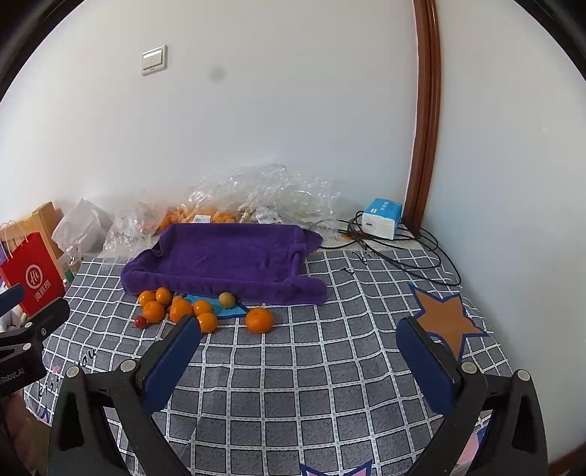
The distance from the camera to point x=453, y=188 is 494 millimetres.
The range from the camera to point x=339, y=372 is 257 millimetres.
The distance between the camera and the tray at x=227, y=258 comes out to 472 millimetres.
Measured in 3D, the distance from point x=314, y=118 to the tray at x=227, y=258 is 433 millimetres.
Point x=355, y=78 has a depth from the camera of 514 millimetres.
